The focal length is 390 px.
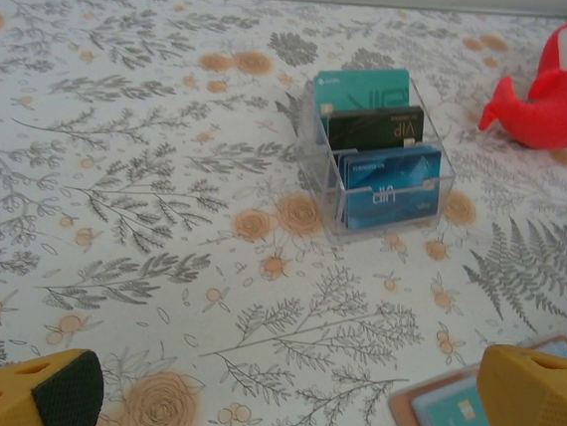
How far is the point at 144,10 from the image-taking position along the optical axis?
435 mm

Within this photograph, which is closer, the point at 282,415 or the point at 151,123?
the point at 282,415

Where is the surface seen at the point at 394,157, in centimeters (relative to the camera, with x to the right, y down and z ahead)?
(8.6, -4.3, 30.6)

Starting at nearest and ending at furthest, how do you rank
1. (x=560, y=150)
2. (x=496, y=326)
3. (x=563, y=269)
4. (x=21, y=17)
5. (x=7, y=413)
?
(x=7, y=413)
(x=496, y=326)
(x=563, y=269)
(x=21, y=17)
(x=560, y=150)

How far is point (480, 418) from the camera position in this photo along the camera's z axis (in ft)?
0.799

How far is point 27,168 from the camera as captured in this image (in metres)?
0.295

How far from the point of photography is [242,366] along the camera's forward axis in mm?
245

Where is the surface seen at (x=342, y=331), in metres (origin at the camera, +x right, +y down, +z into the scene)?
(0.041, 0.083, 0.271)

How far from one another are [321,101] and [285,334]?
18.1 centimetres

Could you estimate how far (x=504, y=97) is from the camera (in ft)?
1.313

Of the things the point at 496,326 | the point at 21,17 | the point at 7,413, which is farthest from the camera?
the point at 21,17

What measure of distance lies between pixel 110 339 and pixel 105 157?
0.149 metres

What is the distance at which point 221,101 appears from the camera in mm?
377

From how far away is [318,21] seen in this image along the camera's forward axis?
0.491 meters

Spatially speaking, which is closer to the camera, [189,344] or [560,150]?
[189,344]

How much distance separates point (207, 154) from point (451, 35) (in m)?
0.406

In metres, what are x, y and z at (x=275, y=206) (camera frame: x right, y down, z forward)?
(-0.007, -0.005, 0.320)

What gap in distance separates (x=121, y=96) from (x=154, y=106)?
1.26 inches

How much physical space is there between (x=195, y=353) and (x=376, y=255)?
15.6 centimetres

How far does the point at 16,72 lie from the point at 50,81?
3.0 centimetres

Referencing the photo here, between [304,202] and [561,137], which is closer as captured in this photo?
[304,202]

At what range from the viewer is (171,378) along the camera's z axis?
0.766 ft

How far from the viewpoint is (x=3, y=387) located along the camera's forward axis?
71 millimetres
